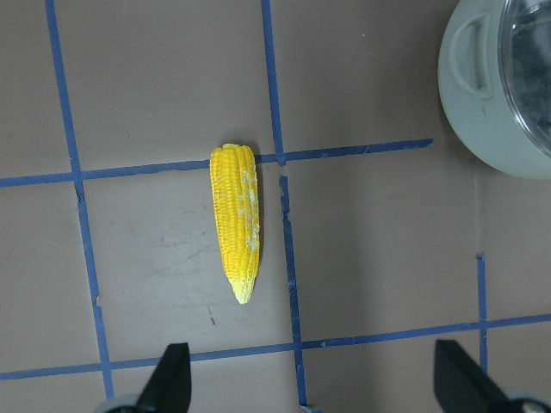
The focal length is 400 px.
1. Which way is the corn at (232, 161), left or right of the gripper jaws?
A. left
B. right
A
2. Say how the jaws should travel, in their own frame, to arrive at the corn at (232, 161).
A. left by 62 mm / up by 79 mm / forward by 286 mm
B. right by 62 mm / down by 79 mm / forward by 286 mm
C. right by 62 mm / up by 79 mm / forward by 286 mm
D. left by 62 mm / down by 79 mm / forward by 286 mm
A
